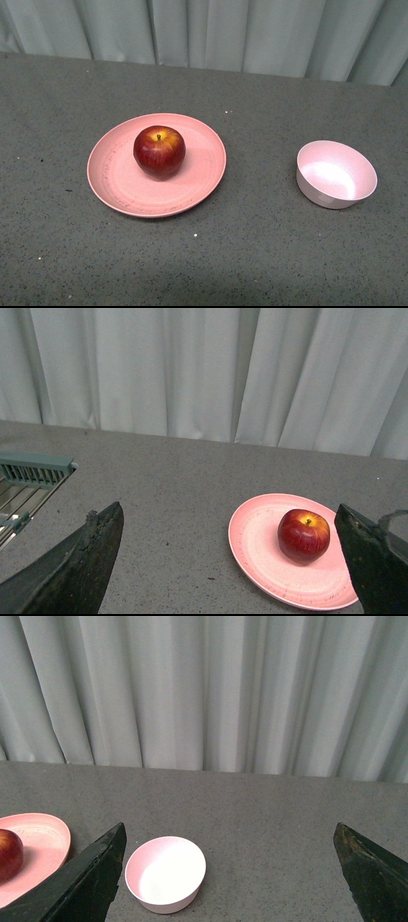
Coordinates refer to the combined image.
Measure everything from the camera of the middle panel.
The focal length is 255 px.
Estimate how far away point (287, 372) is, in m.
0.636
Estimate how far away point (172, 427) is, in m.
0.752
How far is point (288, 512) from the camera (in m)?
0.415
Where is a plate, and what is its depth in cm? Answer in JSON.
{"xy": [262, 556], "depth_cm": 41.5}
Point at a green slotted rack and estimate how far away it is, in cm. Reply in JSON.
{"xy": [32, 471], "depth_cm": 63.5}
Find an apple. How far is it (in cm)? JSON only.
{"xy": [304, 533], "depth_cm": 37.4}
